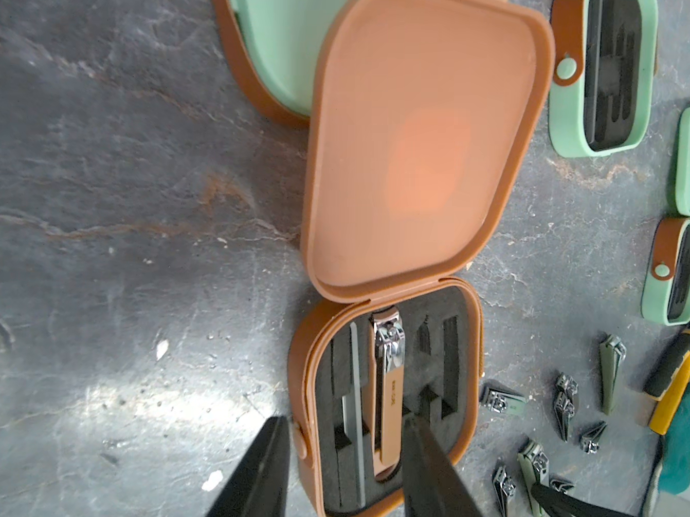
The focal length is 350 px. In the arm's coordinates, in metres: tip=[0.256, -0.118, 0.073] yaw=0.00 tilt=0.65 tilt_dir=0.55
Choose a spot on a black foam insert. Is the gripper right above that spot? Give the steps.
Black foam insert: pixel (436, 312)
Spot straight below the gripper: (263, 350)
Offset right in the picture ≈ 0.087 m
Offset up in the picture ≈ 0.004 m
Picture right, in the arm's axes = (cos(yaw), sin(yaw)) = (cos(0.00), sin(0.00)) = (1.000, 0.000)
Picture up, in the arm's axes = (-sin(yaw), cos(yaw)) = (0.000, 1.000)
Move = offset right × picture right + offset up × picture up = 0.087 × (1.000, 0.000) + 0.004 × (0.000, 1.000) = (0.087, 0.004) m
New position = tip + move = (0.256, -0.118) + (0.087, 0.004) = (0.343, -0.114) m
Distance to move = √(0.087² + 0.004²) = 0.087 m
Lined up (within 0.02 m)? 0.087 ≥ 0.02, so no
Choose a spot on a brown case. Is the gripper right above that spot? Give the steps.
Brown case: pixel (429, 86)
Spot straight below the gripper: (263, 350)
Offset right in the picture ≈ 0.039 m
Offset up in the picture ≈ 0.094 m
Picture right, in the arm's axes = (cos(yaw), sin(yaw)) = (cos(0.00), sin(0.00)) = (1.000, 0.000)
Picture up, in the arm's axes = (-sin(yaw), cos(yaw)) = (0.000, 1.000)
Move = offset right × picture right + offset up × picture up = 0.039 × (1.000, 0.000) + 0.094 × (0.000, 1.000) = (0.039, 0.094) m
New position = tip + move = (0.256, -0.118) + (0.039, 0.094) = (0.295, -0.024) m
Distance to move = √(0.039² + 0.094²) = 0.102 m
Lined up (within 0.02 m)? 0.102 ≥ 0.02, so no
